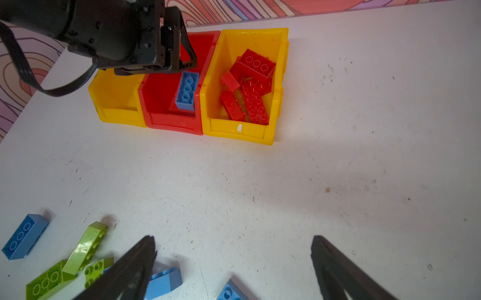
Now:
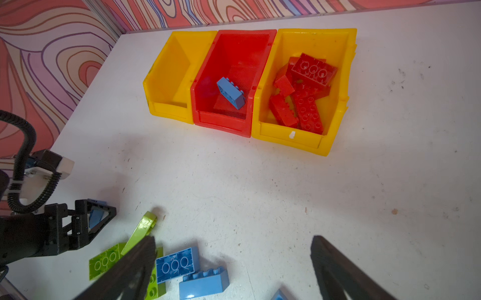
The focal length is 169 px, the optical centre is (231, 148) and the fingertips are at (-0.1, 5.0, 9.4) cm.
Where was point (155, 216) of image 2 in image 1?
[105, 226]
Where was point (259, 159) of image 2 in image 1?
[210, 155]
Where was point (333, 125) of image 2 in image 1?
[272, 115]
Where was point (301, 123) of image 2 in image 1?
[249, 116]
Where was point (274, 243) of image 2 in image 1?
[225, 235]
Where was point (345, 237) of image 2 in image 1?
[287, 219]
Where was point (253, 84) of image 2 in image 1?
[199, 82]
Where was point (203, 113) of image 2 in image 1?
[155, 115]
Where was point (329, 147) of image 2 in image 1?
[272, 136]
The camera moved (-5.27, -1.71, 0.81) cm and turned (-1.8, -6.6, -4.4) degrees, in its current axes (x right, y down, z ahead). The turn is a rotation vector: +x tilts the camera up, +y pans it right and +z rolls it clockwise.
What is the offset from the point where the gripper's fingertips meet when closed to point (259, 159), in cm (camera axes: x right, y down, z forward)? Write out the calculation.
In image 1: (210, 155)
Lens distortion: small
With the camera's turn undone = (210, 155) rotated by (1.8, 6.6, 4.4) degrees = (229, 149)
Disparity in x = 229 - 259 = -30 px
Pixels from centre = 229 - 231 = -2 px
Depth = (focal length * move right - pixels from centre * move ahead) / disparity = (169 * (-5.27) - (-2) * 0.81) / (-30) = (-890.63 - (-1.62)) / (-30) = -889.01 / (-30) = 29.6 cm
Right of the camera ≈ 4.9 cm
Down from the camera ≈ 1.7 cm
From the fingertips = (right, down, depth) - fingertips = (4.9, 1.7, 29.6) - (-0.1, 5.0, 9.4) = (5.0, -3.3, 20.2) cm
Between the fingers? no
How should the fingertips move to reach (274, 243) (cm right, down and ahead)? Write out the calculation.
In image 1: (225, 235)
Lens distortion: small
With the camera's turn undone = (225, 235) rotated by (1.8, 6.6, 4.4) degrees = (238, 228)
Disparity in x = 238 - 274 = -36 px
Pixels from centre = 238 - 231 = 7 px
Depth = (focal length * move right - pixels from centre * move ahead) / disparity = (169 * (-5.27) - 7 * 0.81) / (-36) = (-890.63 - 5.67) / (-36) = -896.3 / (-36) = 24.9 cm
Right of the camera ≈ 6.3 cm
Down from the camera ≈ 13.2 cm
From the fingertips = (right, down, depth) - fingertips = (6.3, 13.2, 24.9) - (-0.1, 5.0, 9.4) = (6.4, 8.2, 15.5) cm
Between the fingers? no
